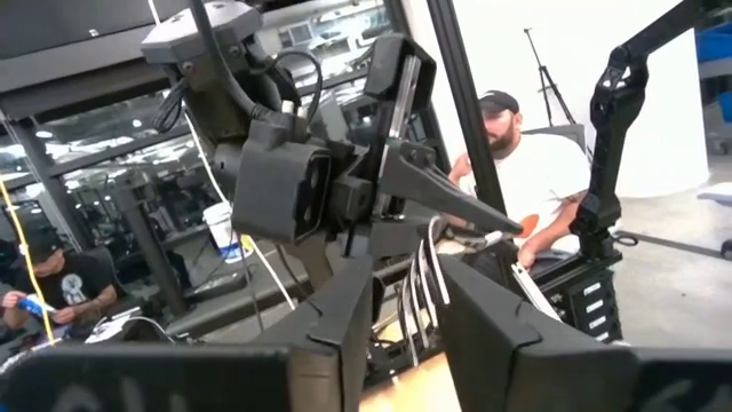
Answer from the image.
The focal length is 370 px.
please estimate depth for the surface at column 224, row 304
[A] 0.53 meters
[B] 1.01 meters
B
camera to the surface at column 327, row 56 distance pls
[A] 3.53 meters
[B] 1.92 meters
A
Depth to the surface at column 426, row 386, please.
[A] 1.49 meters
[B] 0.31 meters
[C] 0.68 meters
C
